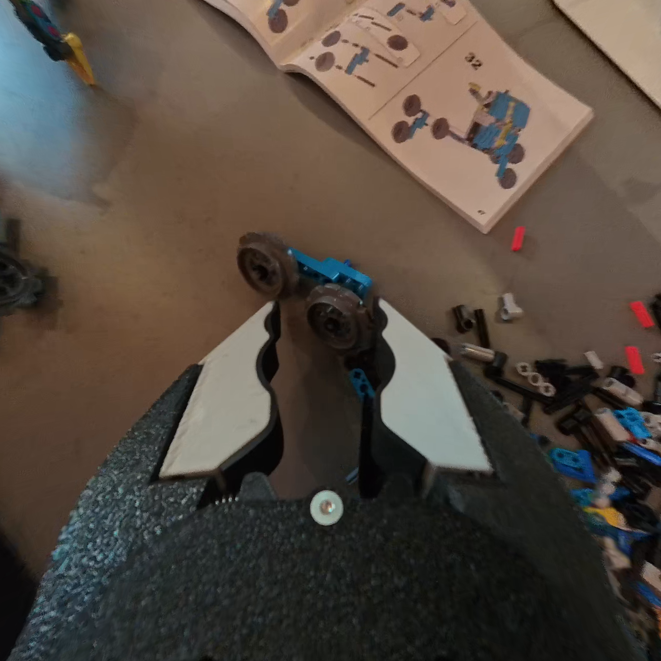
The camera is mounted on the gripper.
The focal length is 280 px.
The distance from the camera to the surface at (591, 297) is 0.171 m.
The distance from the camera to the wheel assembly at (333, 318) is 0.143 m.
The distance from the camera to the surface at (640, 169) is 0.188 m.
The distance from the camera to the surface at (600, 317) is 0.168 m.
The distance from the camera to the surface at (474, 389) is 0.082 m.
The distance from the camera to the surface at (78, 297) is 0.164 m.
